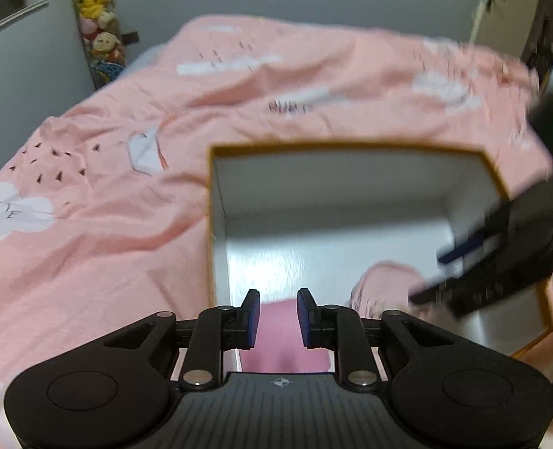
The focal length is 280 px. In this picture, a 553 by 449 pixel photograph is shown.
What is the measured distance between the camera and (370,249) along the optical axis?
11.79 inches

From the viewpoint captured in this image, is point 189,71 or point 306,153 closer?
point 306,153

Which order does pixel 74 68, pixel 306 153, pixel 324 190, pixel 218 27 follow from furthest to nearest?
1. pixel 74 68
2. pixel 218 27
3. pixel 324 190
4. pixel 306 153

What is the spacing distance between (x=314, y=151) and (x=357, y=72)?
0.335 metres

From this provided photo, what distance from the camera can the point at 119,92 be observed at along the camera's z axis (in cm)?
39.2

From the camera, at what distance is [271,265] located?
0.286 m

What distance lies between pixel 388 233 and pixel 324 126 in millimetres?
184

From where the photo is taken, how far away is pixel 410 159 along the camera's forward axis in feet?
0.837

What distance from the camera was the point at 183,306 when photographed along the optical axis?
0.713 ft

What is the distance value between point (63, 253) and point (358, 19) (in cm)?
190.6

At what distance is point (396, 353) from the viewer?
73mm

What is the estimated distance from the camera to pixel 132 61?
150.9 centimetres

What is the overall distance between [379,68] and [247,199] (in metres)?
0.400

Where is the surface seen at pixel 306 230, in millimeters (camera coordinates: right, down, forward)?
(33, 6, 307)

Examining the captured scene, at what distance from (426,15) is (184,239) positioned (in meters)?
2.029

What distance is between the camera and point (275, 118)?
397mm

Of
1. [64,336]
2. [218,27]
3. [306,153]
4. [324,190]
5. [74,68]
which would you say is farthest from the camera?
[74,68]

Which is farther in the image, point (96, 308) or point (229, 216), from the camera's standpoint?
point (229, 216)

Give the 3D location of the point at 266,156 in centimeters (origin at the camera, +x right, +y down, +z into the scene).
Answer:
(-0.9, -5.8, 23.4)

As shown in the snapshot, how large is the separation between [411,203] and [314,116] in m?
0.191

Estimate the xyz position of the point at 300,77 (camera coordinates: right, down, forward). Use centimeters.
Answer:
(4.2, -26.5, 45.3)

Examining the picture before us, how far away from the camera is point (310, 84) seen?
1.497 feet
